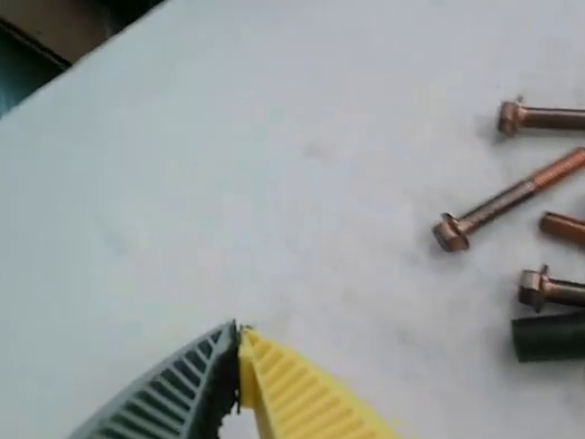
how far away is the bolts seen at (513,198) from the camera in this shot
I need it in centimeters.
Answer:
Estimated at 22.8 centimeters.
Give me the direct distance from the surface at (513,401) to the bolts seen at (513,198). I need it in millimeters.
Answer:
Straight line: 86 millimeters.
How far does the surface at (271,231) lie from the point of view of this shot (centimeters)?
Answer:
It's about 28.3 centimeters away.
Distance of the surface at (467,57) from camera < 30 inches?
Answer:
Yes
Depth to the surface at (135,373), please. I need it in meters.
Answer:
Approximately 0.284 meters.
